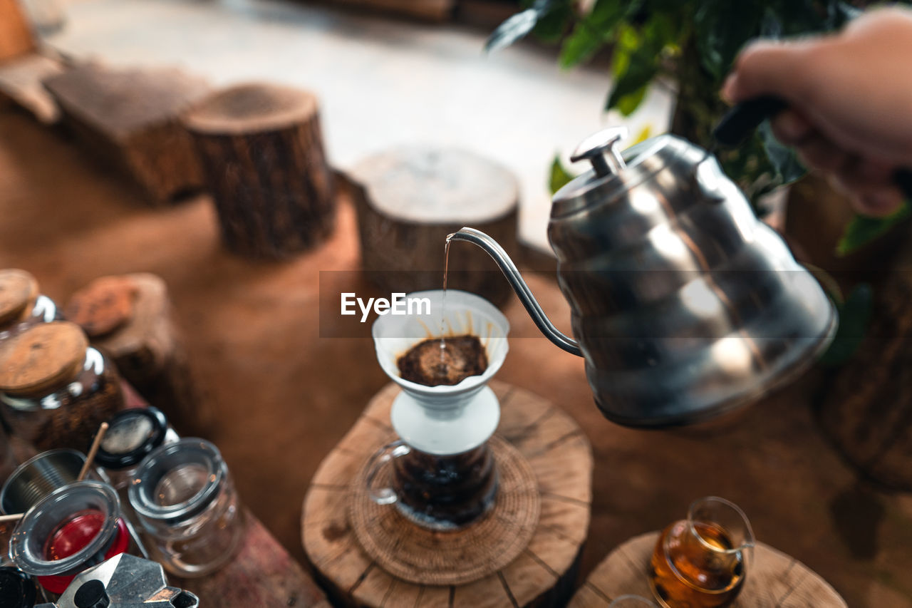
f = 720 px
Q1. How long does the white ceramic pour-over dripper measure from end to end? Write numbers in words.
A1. fourteen centimetres

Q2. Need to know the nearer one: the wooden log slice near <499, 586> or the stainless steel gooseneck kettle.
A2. the stainless steel gooseneck kettle

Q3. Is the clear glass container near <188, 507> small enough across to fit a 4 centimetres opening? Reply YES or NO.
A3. NO

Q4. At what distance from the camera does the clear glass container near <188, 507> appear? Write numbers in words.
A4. fifty-eight centimetres

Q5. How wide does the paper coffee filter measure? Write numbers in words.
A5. eleven centimetres

